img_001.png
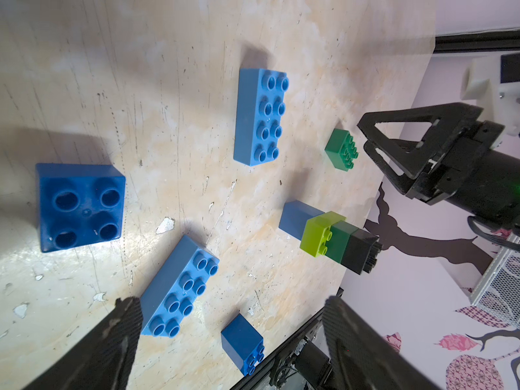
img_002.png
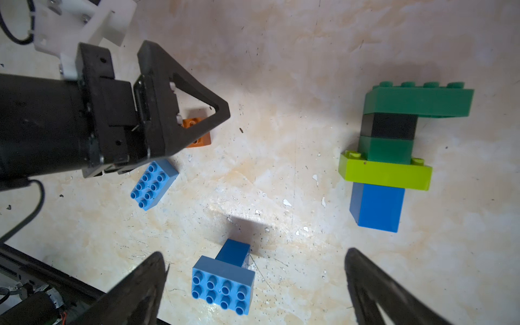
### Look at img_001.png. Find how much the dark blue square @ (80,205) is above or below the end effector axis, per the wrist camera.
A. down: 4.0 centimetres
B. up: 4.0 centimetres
B.

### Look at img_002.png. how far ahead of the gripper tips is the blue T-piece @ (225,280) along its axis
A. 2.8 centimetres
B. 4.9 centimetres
B.

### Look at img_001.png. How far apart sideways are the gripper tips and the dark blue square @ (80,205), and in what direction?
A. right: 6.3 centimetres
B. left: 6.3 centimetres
B.

